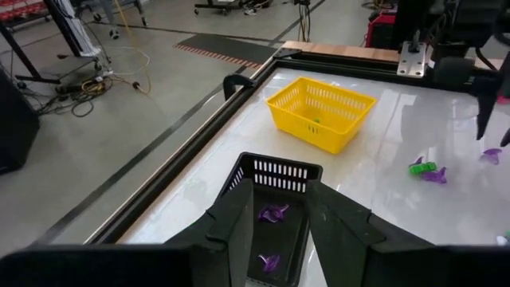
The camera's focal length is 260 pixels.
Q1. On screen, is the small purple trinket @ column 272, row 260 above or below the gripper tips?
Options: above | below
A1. below

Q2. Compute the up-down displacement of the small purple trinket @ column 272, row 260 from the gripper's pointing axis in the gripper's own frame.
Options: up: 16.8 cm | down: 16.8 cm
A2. down: 16.8 cm

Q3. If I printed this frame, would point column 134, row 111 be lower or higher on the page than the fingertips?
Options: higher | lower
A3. higher

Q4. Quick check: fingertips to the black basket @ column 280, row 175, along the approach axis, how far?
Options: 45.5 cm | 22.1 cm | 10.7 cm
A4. 22.1 cm

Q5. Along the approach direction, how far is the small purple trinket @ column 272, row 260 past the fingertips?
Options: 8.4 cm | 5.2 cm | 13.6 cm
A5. 13.6 cm

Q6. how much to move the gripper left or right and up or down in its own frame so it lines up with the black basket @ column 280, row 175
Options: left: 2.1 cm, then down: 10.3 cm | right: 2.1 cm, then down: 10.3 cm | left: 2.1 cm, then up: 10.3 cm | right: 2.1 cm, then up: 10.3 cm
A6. right: 2.1 cm, then down: 10.3 cm

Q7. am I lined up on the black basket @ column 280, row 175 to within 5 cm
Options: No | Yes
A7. No

